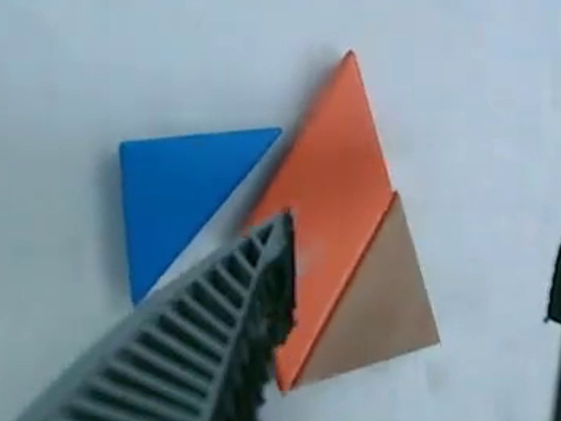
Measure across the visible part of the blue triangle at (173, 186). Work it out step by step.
Actual size ≈ 2.3 cm
Opposite edges: (123, 143), (210, 217)
Apparent size = √((210 − 123)² + (217 − 143)²) = 114 px
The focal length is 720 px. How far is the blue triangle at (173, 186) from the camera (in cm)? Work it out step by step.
Depth = focal length × actual size / apparent size = 720 × 2.3 / 114 = 14.5 cm
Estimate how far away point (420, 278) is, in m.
0.153
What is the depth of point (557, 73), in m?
0.172
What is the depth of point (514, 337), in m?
0.164
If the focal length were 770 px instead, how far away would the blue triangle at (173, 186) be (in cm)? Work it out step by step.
Depth = focal length × actual size / apparent size = 770 × 2.3 / 114 = 15.5 cm
